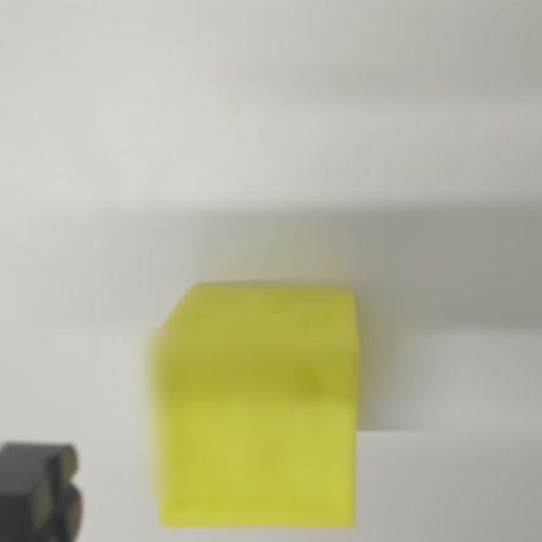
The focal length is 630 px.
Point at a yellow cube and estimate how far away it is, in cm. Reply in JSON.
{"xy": [259, 360], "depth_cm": 16.5}
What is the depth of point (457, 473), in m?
0.227
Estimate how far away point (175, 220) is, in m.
0.203
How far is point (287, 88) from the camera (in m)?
0.193
